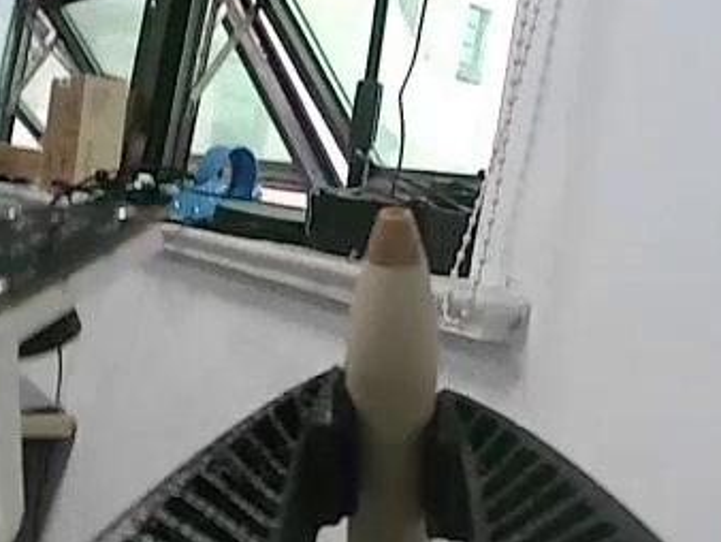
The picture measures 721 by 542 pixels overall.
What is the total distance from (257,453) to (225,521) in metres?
0.012

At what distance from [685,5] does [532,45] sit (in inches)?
4.78

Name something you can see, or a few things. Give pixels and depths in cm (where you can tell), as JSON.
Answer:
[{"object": "window", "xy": [291, 13]}, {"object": "beige pen", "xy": [389, 336], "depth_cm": 12.5}]

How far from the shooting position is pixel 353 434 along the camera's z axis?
0.127 m

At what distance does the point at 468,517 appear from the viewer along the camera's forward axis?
110 millimetres

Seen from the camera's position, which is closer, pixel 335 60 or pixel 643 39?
pixel 643 39

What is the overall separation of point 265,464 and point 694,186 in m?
0.466

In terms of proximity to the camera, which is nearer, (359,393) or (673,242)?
(359,393)

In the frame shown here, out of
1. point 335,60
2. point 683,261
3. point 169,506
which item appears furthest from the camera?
point 335,60

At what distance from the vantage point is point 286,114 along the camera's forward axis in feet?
3.536

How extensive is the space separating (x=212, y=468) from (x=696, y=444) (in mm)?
464

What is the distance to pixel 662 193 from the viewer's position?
21.46 inches

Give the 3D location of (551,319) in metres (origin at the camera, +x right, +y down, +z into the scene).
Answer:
(0.122, 0.031, 0.611)

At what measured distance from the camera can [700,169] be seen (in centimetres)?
52.3

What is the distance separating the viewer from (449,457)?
0.395 feet

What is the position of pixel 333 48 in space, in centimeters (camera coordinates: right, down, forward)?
(-2.9, -23.6, 101.2)

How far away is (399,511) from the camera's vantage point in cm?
13.2

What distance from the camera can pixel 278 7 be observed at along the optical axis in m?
1.106
